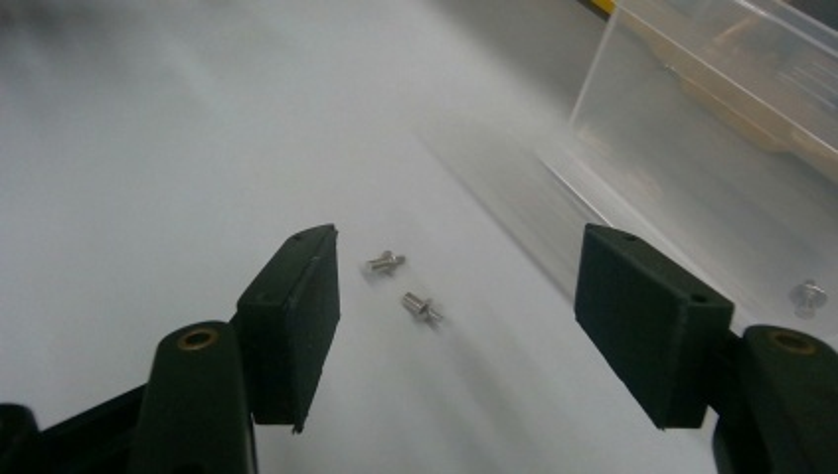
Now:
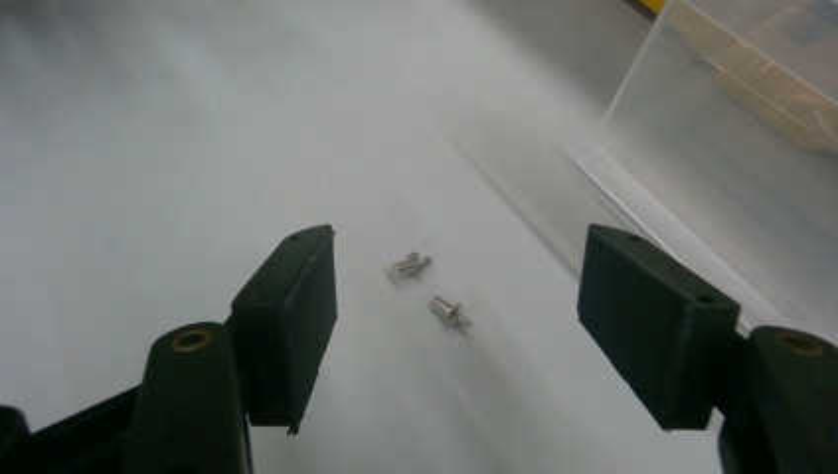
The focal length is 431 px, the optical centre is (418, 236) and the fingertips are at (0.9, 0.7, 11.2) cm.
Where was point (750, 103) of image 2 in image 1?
[713, 109]
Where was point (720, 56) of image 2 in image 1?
[682, 65]
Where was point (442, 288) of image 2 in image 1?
[414, 284]
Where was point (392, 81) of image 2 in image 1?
[371, 89]
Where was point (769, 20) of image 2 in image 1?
[720, 37]
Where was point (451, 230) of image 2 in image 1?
[425, 229]
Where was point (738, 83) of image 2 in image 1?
[702, 91]
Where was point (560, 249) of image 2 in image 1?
[529, 248]
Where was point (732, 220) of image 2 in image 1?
[697, 219]
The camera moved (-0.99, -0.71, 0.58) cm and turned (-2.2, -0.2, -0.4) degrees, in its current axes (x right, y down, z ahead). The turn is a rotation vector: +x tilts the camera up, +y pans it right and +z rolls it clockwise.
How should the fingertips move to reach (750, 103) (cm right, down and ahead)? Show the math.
In image 1: (713, 109)
Lens distortion: small
With the camera's turn undone = (713, 109) rotated by (2.2, 0.2, 0.4) degrees = (720, 93)
Disparity in x = 720 - 750 = -30 px
Pixels from centre = 720 - 418 = 302 px
Depth = (focal length * move right - pixels from centre * move ahead) / disparity = (431 * (-0.99) - 302 * 0.58) / (-30) = (-426.69 - 175.16) / (-30) = -601.85 / (-30) = 20.1 cm
Right of the camera ≈ 15.7 cm
Down from the camera ≈ -6.3 cm
Offset = (right, down, depth) - fingertips = (15.7, -6.3, 20.1) - (0.9, 0.7, 11.2) = (14.8, -7.0, 8.9) cm
Between the fingers? no
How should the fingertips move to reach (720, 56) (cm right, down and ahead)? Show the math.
In image 1: (682, 65)
Lens distortion: small
With the camera's turn undone = (682, 65) rotated by (2.2, 0.2, 0.4) degrees = (690, 47)
Disparity in x = 690 - 720 = -30 px
Pixels from centre = 690 - 418 = 272 px
Depth = (focal length * move right - pixels from centre * move ahead) / disparity = (431 * (-0.99) - 272 * 0.58) / (-30) = (-426.69 - 157.76) / (-30) = -584.45 / (-30) = 19.5 cm
Right of the camera ≈ 13.8 cm
Down from the camera ≈ -8.3 cm
Offset = (right, down, depth) - fingertips = (13.8, -8.3, 19.5) - (0.9, 0.7, 11.2) = (12.9, -9.0, 8.3) cm
Between the fingers? no
